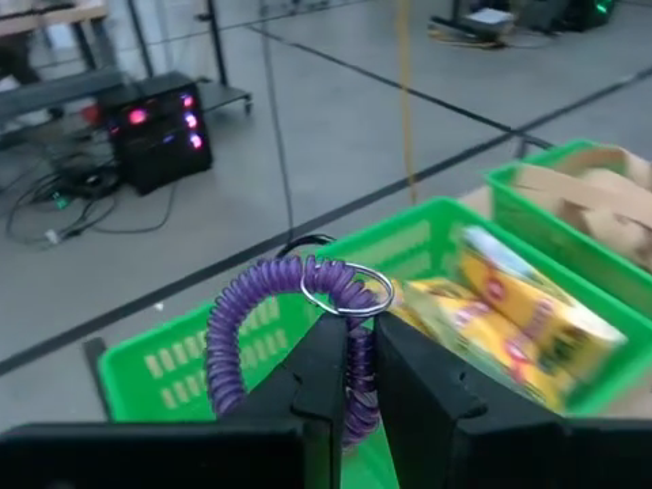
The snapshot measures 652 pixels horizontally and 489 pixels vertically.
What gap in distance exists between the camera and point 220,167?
2.308 meters

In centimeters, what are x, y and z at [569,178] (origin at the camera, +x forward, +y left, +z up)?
(30.8, -17.0, 4.6)

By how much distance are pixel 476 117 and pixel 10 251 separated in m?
2.541

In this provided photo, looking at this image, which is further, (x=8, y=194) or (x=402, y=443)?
(x=8, y=194)

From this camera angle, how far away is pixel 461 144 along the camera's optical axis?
8.004 feet

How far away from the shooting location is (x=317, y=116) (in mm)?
2737

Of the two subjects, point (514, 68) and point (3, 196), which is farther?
point (514, 68)

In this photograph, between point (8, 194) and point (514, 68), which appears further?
point (514, 68)

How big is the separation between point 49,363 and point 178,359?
145.5cm

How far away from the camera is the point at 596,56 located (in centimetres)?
342.8

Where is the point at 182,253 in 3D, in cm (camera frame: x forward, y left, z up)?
(178.8, 58.7, -3.6)

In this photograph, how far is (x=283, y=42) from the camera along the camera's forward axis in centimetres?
389.3

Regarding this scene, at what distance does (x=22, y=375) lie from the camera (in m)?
1.357

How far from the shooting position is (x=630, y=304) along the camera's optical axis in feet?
0.836

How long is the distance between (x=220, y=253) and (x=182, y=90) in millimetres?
864

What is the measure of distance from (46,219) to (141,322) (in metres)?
0.900

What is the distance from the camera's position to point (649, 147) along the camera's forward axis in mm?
2325
